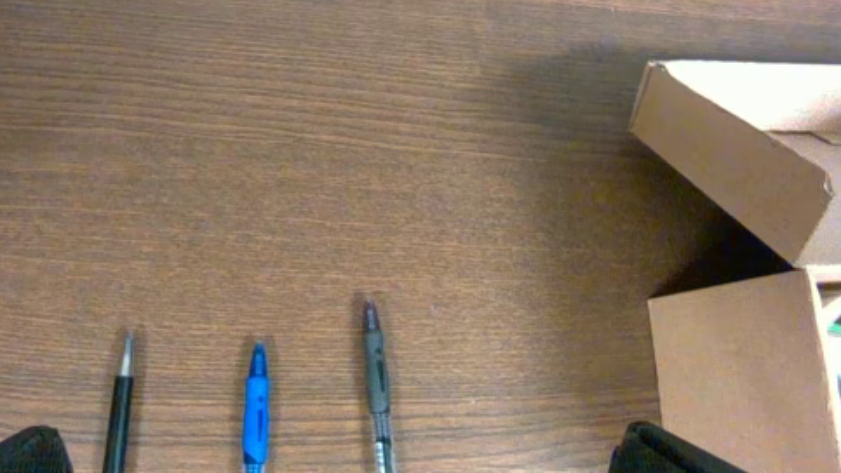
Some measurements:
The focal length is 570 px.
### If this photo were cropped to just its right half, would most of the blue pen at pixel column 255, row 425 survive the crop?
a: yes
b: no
b

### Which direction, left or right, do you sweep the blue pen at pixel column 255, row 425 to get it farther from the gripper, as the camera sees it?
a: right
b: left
b

